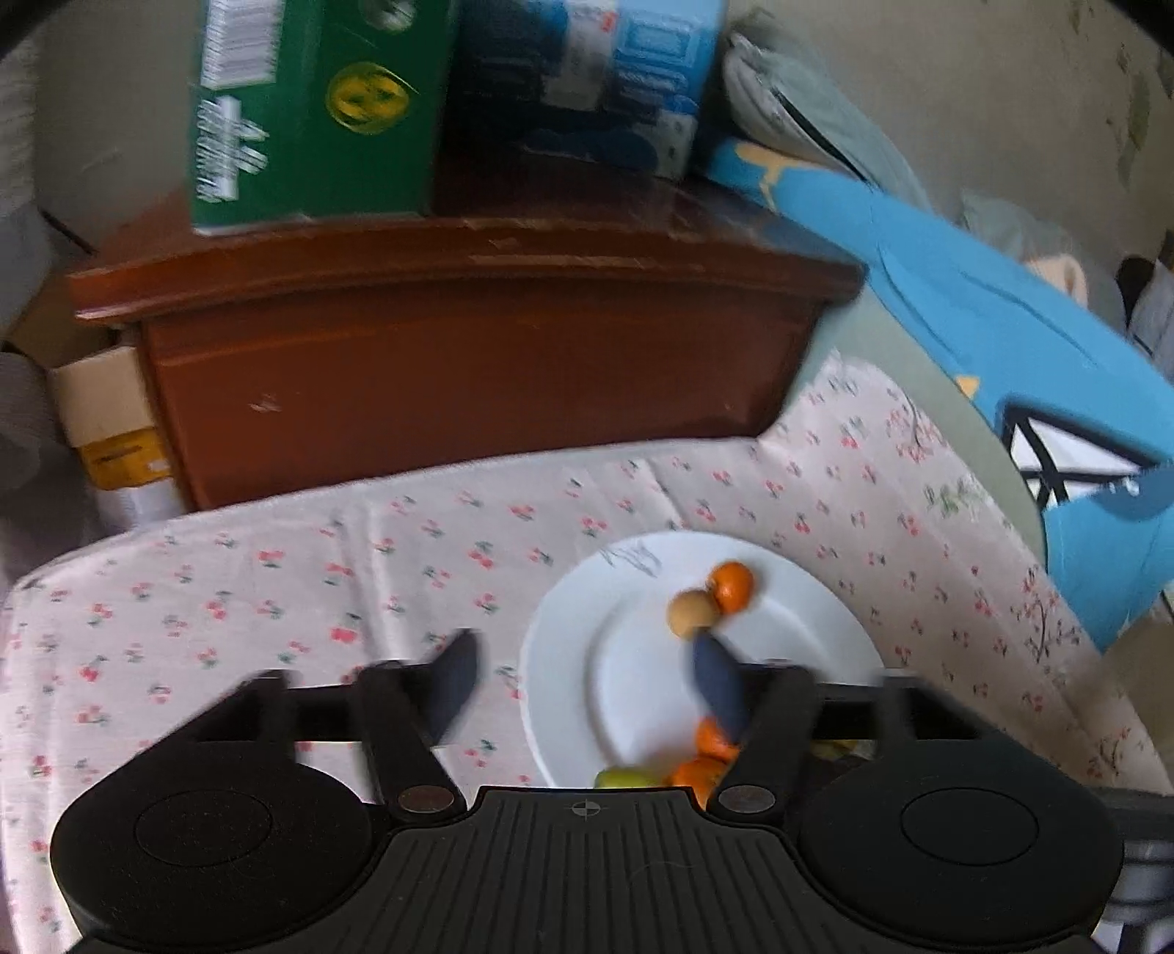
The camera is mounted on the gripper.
**Question:** At what distance from the camera does the orange @ (731, 581) appear?
**Answer:** Looks like 28.3 centimetres.

**Question:** the depth at the white plate?
**Answer:** It's 25.0 centimetres away.

**Question:** To grasp the orange @ (731, 581), what opening width is needed?
**Answer:** The orange @ (731, 581): about 2.5 centimetres.

**Question:** How far from the camera would you say the cardboard box @ (315, 111) is?
**Answer:** The camera is 16.0 centimetres from the cardboard box @ (315, 111).

